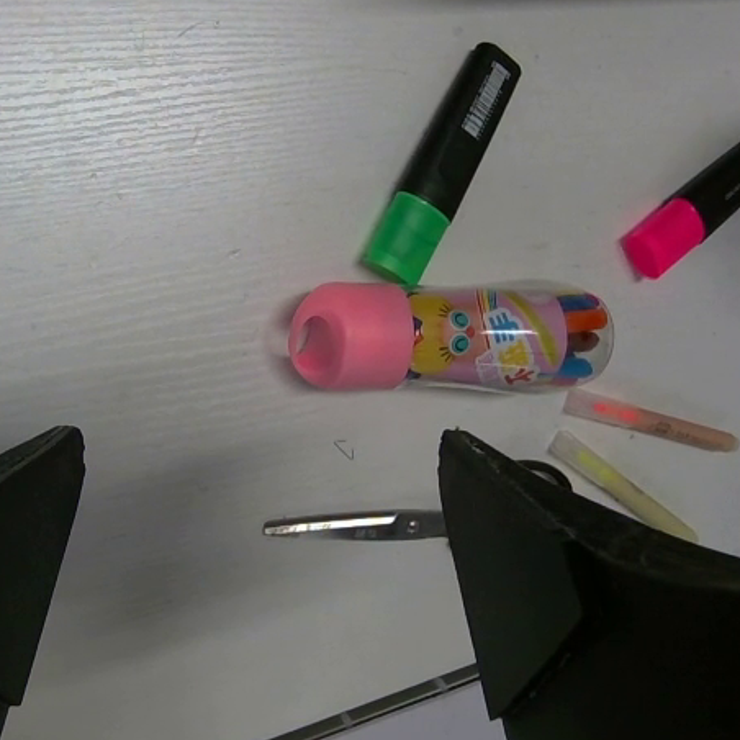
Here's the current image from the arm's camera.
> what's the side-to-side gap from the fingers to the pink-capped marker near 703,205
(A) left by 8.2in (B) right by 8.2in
(B)
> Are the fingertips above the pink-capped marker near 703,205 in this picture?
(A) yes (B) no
(B)
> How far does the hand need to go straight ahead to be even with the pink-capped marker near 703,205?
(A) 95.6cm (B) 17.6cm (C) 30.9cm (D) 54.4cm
(B)
